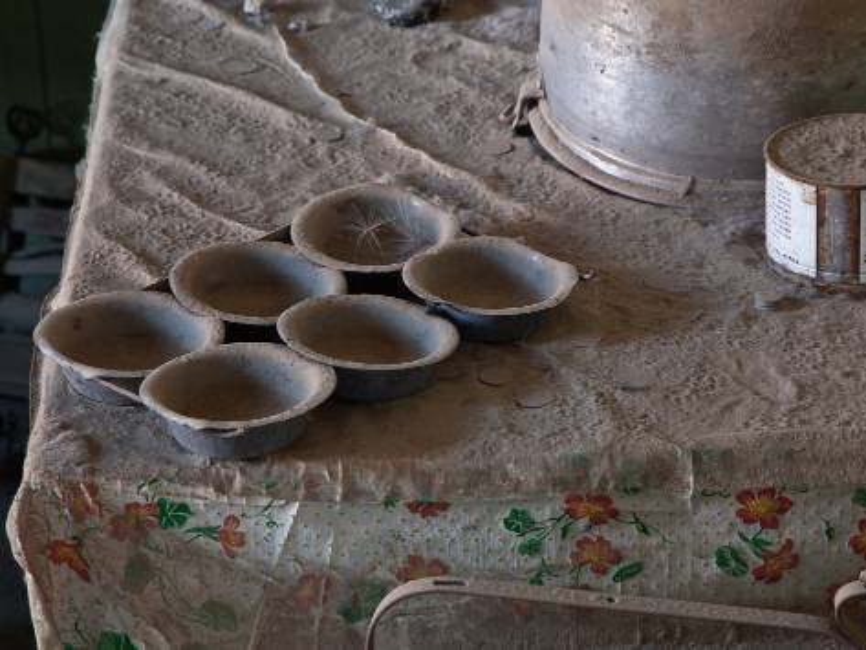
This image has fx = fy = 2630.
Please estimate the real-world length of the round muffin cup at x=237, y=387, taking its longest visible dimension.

8.3 centimeters

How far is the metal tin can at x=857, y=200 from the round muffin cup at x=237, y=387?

28.6 centimeters

